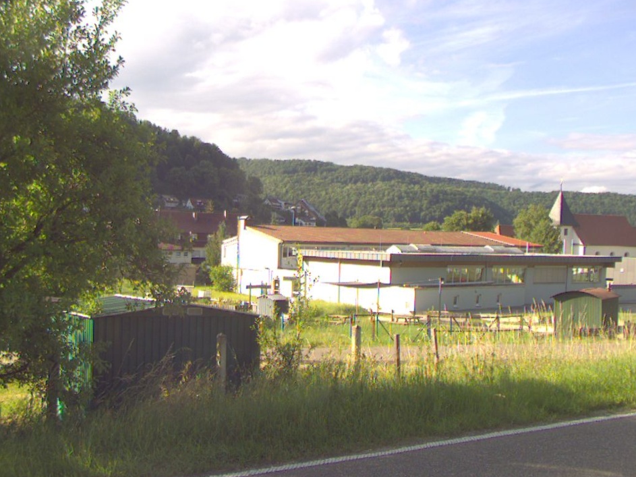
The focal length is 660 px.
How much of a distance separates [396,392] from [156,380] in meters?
2.56

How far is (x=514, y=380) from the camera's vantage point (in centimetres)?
826

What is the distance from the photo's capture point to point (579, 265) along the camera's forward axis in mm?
75619

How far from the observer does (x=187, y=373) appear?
7279 millimetres

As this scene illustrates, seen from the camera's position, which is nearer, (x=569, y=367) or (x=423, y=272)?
(x=569, y=367)

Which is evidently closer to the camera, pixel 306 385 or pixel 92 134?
pixel 92 134

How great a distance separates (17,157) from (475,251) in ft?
197

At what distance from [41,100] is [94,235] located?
4.24 feet

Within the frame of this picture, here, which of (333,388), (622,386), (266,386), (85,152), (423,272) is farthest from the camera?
(423,272)

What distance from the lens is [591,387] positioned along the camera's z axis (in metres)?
8.82

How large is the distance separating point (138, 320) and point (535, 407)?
189 inches

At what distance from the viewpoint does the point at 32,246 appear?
21.7 feet

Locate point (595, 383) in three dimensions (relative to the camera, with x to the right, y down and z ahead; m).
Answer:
(3.45, 1.79, 9.03)

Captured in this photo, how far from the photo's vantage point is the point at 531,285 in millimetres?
71172

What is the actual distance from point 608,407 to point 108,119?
6541 millimetres

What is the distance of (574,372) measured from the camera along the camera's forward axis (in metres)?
9.15

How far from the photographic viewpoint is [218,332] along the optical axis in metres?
8.23

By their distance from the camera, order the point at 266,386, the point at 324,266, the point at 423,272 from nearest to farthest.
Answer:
the point at 266,386
the point at 423,272
the point at 324,266

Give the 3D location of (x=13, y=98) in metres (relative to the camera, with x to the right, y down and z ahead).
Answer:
(-2.84, -1.27, 5.93)

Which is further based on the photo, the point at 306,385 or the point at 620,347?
the point at 620,347

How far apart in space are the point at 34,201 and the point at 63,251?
2.03 m

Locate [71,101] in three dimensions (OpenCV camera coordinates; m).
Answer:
(-2.15, -1.15, 5.60)

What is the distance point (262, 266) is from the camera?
73.8 metres
